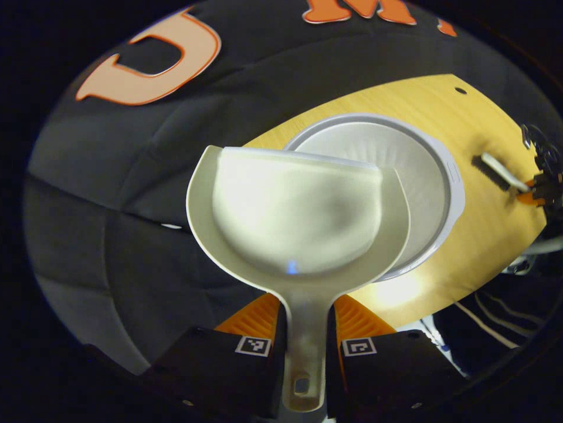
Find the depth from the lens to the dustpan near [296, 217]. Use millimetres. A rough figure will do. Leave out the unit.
160
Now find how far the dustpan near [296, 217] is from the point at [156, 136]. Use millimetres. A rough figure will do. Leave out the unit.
415
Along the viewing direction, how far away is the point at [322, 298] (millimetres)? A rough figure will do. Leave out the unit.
107
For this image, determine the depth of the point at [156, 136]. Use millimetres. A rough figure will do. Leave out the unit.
338
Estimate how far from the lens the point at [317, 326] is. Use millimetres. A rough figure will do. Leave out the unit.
91
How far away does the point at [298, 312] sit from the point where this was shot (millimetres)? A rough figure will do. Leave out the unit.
100
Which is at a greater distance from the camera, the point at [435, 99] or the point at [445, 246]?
point at [435, 99]
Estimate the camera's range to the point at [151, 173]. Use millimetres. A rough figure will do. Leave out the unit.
436
